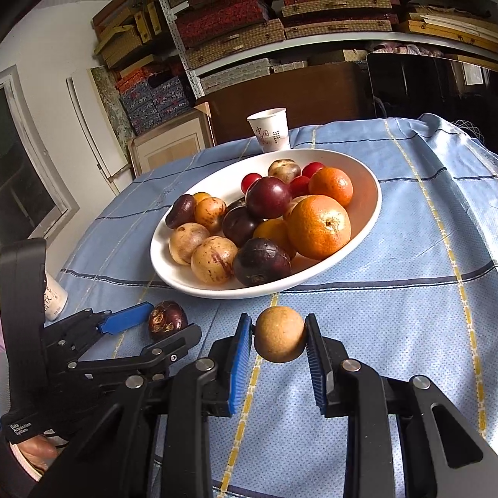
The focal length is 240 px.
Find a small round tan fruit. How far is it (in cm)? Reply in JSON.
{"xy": [280, 334], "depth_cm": 10.7}
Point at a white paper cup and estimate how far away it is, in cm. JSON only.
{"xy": [269, 129], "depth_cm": 36.8}
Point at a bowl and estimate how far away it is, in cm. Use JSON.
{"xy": [369, 207], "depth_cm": 20.0}
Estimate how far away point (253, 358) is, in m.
0.161
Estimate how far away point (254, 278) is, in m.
0.163
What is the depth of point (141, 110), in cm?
115.2
